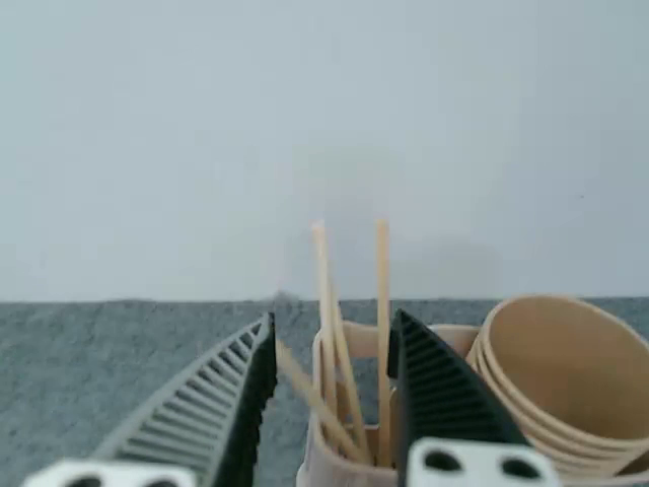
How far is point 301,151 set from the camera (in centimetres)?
35.3

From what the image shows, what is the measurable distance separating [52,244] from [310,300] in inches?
9.06

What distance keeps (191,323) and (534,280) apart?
1.148 ft

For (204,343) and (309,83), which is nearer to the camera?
(309,83)

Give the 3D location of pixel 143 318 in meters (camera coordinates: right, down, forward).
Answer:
(-0.163, 0.066, 0.414)

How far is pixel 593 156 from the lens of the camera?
39.0 cm

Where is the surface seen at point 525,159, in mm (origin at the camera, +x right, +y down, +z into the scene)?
(169, -71, 385)

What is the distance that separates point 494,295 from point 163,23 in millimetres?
398

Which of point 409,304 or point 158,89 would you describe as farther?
point 409,304

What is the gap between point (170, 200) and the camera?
1.203 feet

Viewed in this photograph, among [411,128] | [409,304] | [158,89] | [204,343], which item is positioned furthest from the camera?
[409,304]

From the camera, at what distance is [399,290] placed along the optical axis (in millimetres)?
470

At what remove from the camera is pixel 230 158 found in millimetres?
350

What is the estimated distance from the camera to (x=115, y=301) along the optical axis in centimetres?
42.4

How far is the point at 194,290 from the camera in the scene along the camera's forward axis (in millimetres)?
430

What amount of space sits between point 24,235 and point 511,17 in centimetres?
39.9

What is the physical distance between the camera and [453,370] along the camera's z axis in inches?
3.76

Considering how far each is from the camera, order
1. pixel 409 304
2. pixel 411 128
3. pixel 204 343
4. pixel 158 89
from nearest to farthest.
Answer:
pixel 158 89
pixel 411 128
pixel 204 343
pixel 409 304

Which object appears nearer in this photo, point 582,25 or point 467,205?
point 582,25

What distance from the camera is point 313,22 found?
0.970 feet

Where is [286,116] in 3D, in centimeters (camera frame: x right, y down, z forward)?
(-2.7, -9.3, 33.3)

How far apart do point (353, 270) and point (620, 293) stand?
309 mm

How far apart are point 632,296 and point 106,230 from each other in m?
0.546
